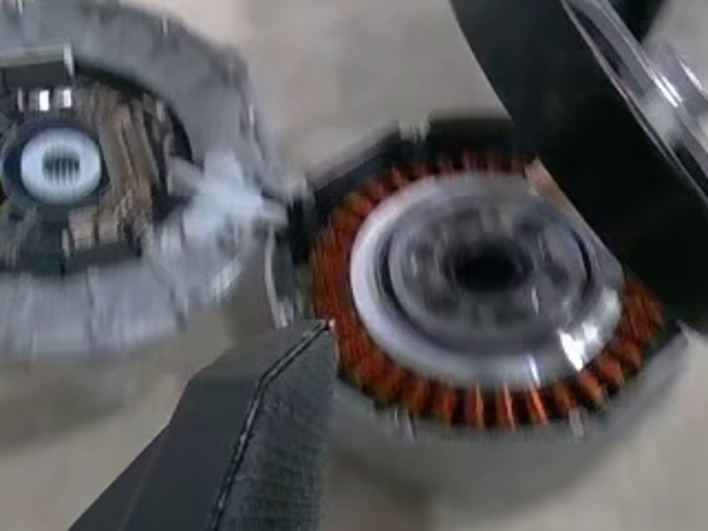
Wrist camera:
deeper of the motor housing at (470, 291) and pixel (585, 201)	motor housing at (470, 291)
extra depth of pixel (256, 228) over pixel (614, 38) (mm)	40
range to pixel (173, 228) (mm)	171
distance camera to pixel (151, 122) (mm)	185
